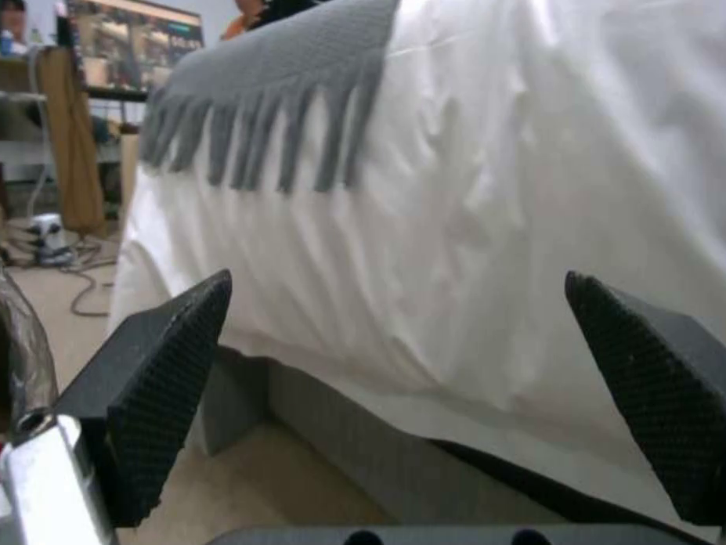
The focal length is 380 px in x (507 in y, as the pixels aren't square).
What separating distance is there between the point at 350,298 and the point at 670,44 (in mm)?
268

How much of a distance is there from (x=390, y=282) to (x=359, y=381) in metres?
0.102

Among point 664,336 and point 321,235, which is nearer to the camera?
point 664,336

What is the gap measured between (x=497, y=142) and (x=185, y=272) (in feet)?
1.311

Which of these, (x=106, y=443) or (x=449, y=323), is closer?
(x=106, y=443)

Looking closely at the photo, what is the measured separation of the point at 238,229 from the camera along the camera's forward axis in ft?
1.486

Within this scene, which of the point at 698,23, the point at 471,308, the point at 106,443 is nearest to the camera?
the point at 106,443

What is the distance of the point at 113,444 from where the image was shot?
6.9 cm

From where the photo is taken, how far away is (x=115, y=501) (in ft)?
0.241

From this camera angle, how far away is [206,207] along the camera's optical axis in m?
0.481

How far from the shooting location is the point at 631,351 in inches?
3.77

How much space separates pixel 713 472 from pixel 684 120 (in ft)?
0.680

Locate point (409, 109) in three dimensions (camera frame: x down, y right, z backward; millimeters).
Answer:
(-105, 39, -329)

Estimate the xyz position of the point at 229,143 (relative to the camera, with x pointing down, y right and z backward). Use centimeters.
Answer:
(-11.8, -16.3, -47.1)

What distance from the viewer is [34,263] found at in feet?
5.326

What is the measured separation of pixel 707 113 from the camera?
21.2cm

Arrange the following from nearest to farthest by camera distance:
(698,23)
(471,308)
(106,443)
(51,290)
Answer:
(106,443) < (698,23) < (471,308) < (51,290)

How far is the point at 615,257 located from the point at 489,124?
4.41 inches

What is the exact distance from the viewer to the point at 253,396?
0.718 meters

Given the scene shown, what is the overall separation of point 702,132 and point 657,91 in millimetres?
30

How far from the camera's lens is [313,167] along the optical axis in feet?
1.271

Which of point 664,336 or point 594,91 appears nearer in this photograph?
point 664,336

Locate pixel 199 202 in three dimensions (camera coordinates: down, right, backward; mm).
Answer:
(-66, -207, -487)
